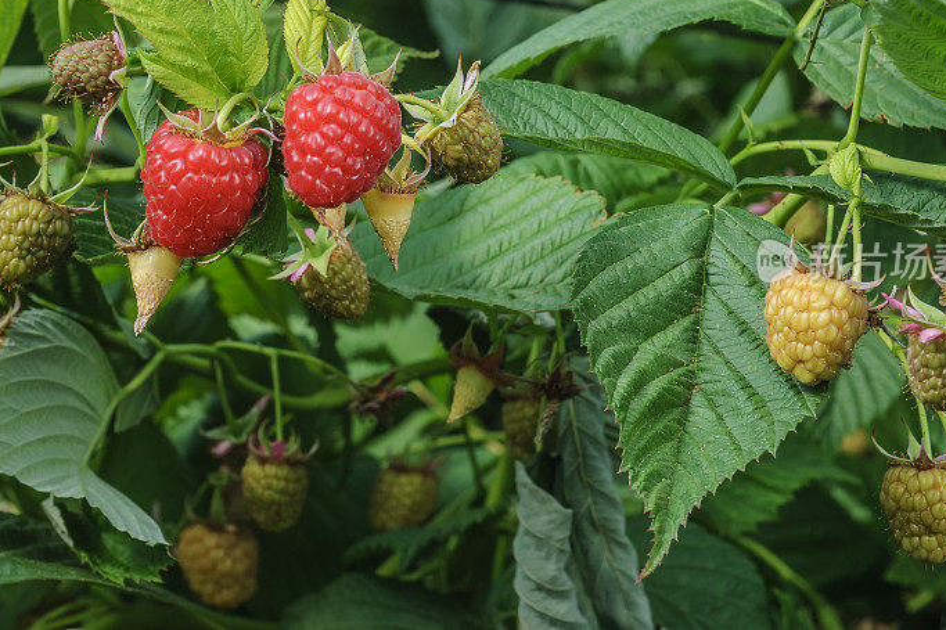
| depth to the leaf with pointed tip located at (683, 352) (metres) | 0.266 |
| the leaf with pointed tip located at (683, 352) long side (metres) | 0.064 |
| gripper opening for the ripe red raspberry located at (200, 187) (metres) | 0.019 |
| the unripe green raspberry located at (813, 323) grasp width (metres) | 0.019 |
